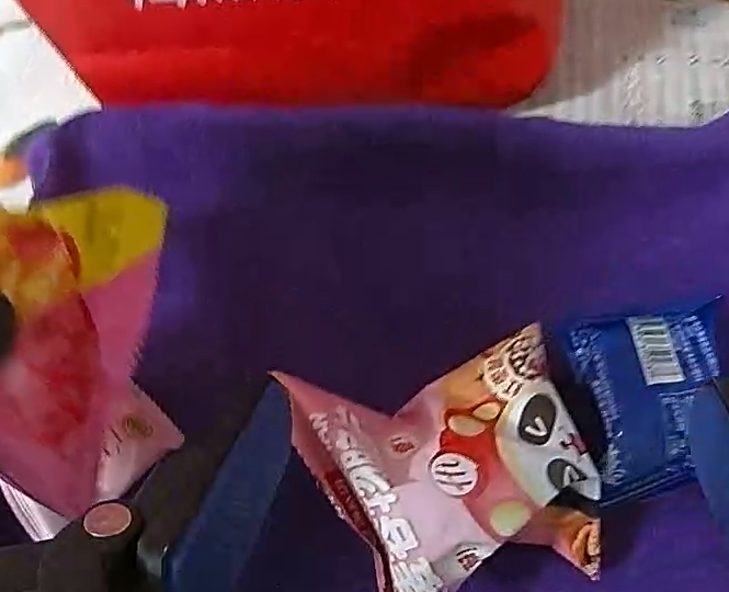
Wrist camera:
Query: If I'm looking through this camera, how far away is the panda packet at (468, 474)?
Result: 15.5 centimeters
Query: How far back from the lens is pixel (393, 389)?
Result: 22.5 centimeters
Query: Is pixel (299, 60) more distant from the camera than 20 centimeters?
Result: yes
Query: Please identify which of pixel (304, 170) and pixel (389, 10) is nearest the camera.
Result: pixel (389, 10)
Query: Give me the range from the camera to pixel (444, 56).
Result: 23.3 centimeters
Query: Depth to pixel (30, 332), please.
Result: 16.7 centimeters
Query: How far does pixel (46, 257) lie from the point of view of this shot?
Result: 17.9 centimeters
